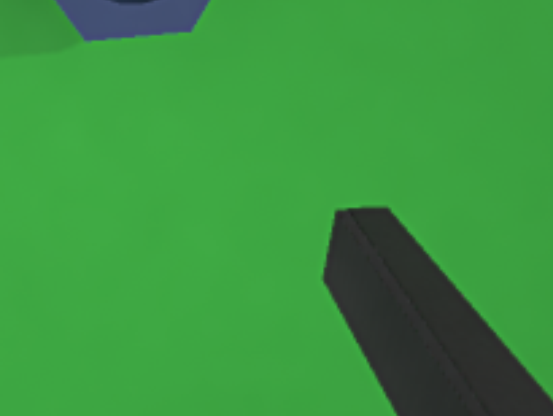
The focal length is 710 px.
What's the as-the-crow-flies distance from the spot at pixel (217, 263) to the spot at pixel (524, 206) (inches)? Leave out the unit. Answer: 3.4
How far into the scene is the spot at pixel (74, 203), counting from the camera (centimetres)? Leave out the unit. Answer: 18.7
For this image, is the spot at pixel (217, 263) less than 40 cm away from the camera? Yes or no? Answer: yes
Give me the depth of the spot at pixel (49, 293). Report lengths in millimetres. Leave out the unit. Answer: 202
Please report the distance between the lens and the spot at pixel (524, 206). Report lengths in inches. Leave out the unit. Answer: 9.1
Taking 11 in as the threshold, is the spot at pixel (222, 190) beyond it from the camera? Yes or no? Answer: no
